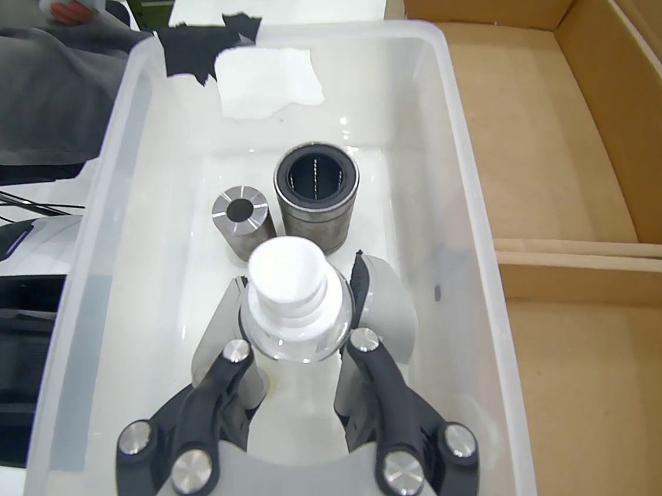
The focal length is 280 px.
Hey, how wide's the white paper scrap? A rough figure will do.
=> Around 0.04 m, I'd say.
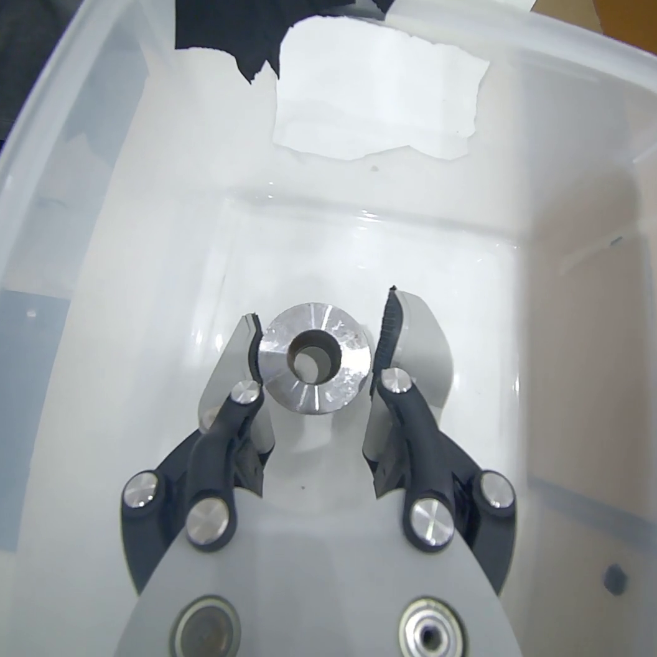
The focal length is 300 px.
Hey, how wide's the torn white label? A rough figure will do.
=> Around 0.05 m, I'd say.
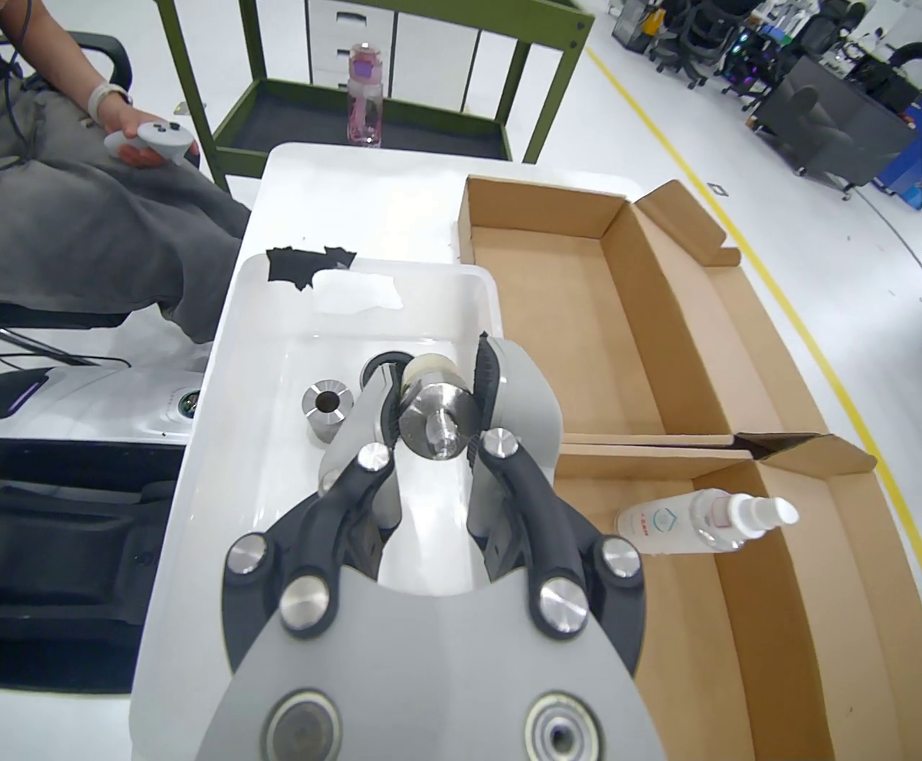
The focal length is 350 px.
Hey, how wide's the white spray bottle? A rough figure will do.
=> Around 0.04 m, I'd say.
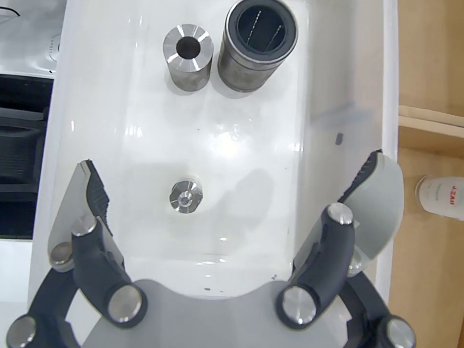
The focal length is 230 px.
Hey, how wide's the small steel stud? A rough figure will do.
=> Around 0.02 m, I'd say.
